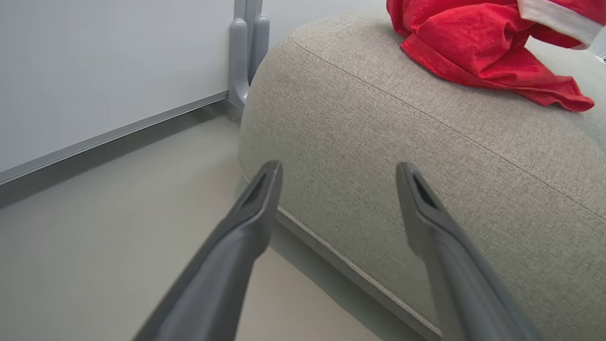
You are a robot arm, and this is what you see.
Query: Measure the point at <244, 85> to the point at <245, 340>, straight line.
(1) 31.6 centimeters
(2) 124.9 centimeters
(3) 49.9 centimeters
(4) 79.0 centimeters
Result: 3
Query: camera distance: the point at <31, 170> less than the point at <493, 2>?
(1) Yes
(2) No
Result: 2
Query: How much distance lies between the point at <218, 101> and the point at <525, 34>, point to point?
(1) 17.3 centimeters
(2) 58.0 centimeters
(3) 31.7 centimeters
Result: 2
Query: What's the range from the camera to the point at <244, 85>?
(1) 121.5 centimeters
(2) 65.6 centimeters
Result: 2
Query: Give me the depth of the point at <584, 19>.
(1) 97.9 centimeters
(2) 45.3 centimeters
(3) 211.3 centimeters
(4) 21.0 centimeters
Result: 4
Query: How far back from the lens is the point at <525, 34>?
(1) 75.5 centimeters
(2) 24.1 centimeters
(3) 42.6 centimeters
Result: 2
